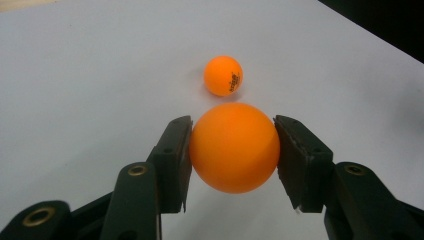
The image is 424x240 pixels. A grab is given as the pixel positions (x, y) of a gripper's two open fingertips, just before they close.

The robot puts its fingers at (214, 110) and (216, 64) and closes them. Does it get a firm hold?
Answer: Yes

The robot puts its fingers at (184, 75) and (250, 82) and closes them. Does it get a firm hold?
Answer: Yes

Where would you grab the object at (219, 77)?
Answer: [[181, 78], [255, 86]]

